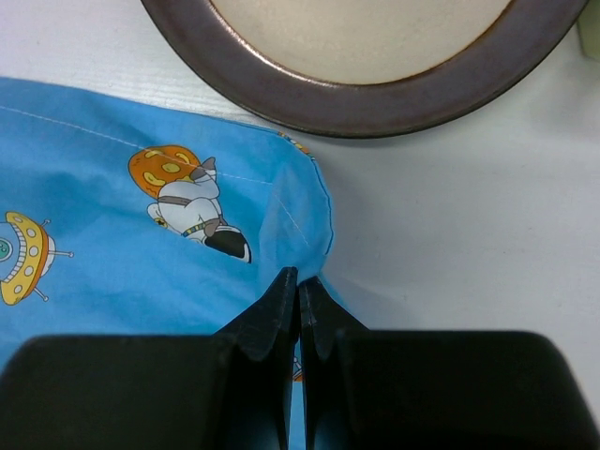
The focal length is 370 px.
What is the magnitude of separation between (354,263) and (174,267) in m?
0.100

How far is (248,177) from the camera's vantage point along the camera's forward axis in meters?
0.193

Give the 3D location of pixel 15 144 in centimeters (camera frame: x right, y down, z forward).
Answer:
(-14.8, -4.1, 19.2)

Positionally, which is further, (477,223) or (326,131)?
(477,223)

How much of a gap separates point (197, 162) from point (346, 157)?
8.1cm

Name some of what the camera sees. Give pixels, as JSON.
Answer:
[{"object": "mat", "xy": [300, 220]}]

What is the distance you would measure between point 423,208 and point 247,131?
106mm

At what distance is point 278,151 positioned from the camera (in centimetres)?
19.0

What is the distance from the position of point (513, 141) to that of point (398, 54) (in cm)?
8.0

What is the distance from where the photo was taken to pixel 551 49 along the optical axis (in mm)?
165

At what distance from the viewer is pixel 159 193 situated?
0.196 meters

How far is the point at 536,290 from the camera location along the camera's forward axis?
0.218m

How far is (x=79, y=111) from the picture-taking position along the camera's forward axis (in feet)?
0.636

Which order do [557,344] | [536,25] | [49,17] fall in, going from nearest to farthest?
1. [536,25]
2. [49,17]
3. [557,344]

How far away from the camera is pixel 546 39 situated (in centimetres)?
16.5

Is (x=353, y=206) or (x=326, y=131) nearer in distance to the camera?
(x=326, y=131)

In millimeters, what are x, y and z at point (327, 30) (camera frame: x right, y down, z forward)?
(16, -101, 192)

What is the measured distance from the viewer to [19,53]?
19.1 centimetres
